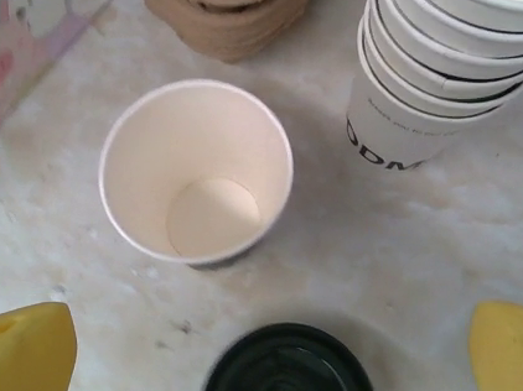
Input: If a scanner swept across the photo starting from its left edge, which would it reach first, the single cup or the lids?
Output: the single cup
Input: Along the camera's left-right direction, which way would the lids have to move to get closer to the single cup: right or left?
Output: left
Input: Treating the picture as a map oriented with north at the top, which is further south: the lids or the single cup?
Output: the lids
